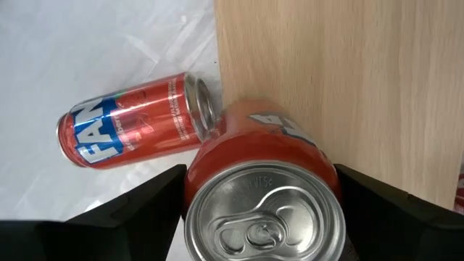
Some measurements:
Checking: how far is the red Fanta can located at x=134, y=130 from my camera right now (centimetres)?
17.8 cm
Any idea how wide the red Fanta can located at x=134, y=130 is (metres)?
0.059 m
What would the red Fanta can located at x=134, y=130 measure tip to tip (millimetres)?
125 mm
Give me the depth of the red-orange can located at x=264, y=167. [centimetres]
7.7 cm
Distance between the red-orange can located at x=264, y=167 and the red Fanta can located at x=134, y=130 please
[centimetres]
13.3 cm
